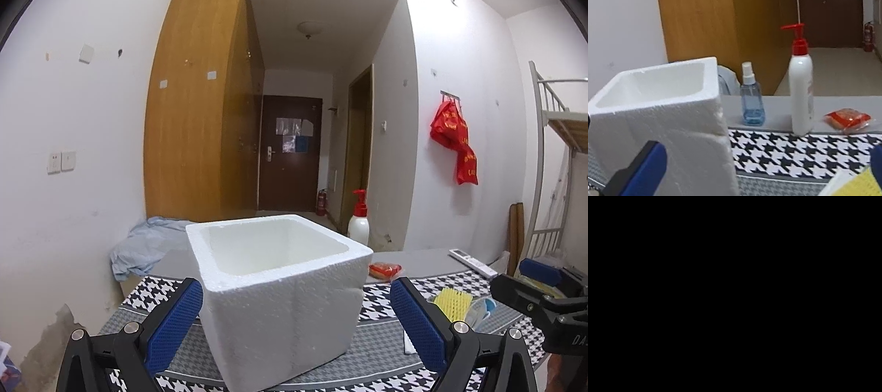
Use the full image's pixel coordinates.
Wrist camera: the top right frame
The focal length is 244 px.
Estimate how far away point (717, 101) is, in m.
0.253
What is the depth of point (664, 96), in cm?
39.1
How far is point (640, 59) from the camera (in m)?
1.445
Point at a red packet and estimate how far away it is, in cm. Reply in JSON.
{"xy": [848, 120], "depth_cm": 43.1}
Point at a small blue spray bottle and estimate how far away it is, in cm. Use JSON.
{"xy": [752, 101], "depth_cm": 48.4}
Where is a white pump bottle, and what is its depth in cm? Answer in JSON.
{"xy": [801, 95], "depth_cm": 41.4}
